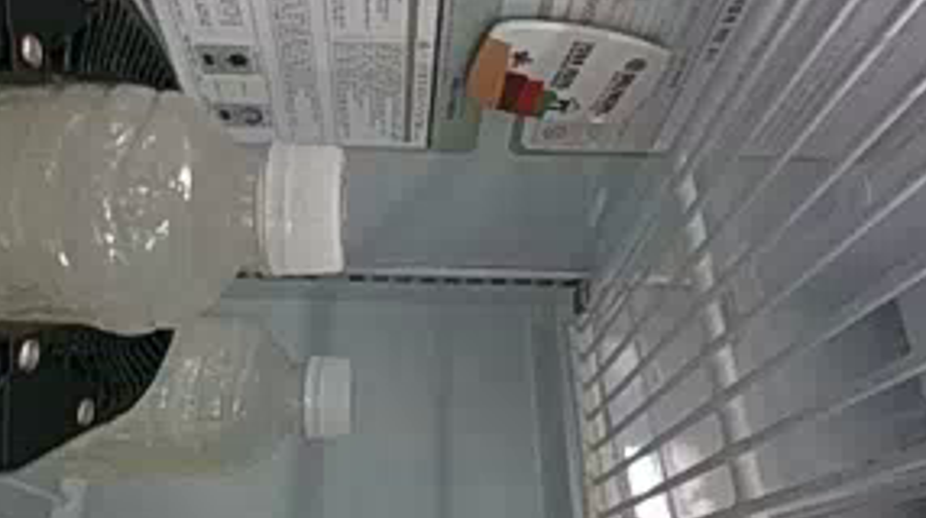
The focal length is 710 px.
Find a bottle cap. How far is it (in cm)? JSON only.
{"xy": [328, 386], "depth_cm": 26.0}
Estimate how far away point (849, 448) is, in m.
0.389
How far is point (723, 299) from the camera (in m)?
0.247
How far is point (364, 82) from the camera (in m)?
0.276
